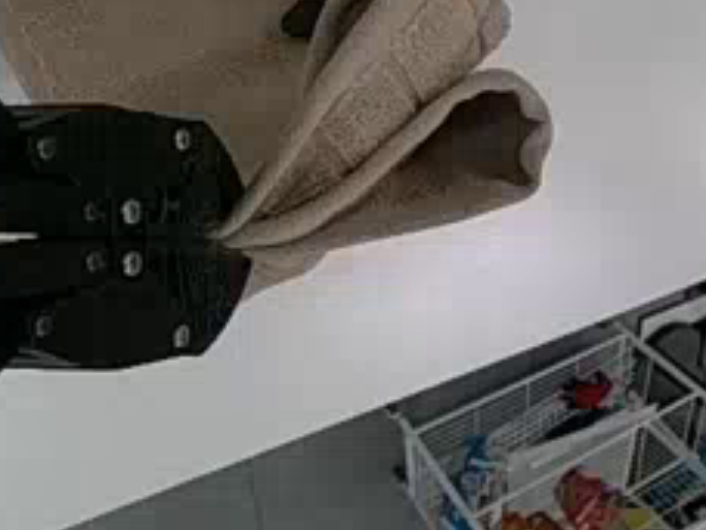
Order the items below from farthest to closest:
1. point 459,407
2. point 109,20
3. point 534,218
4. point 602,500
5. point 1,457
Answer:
point 459,407 → point 602,500 → point 534,218 → point 1,457 → point 109,20

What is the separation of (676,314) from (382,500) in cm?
106.9

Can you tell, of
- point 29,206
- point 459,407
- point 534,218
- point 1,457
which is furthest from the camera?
point 459,407

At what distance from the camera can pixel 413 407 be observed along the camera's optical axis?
66.70 inches

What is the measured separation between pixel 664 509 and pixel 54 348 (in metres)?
2.414

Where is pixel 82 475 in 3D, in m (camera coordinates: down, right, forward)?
(0.129, -0.163, 0.456)

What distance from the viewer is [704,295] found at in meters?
2.035

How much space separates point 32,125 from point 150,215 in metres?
0.033

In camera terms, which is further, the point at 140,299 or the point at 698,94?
the point at 698,94

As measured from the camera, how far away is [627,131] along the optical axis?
505 mm

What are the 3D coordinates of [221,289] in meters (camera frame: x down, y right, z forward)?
(0.006, -0.034, 0.191)

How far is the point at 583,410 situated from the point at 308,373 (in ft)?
5.015

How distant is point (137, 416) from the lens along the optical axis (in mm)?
453

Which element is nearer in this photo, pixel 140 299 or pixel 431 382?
pixel 140 299

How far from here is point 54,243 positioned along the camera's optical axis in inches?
5.55

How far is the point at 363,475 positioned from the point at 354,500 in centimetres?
8.4

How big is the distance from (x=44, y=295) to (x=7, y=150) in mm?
28

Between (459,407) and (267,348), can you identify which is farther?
(459,407)

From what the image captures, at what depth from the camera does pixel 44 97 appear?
0.335m

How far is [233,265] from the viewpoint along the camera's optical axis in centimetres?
19.8

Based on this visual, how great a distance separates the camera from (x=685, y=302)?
201.1 centimetres

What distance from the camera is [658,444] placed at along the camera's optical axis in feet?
7.007

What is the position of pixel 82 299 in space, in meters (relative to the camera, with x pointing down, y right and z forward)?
(0.007, -0.054, 0.149)
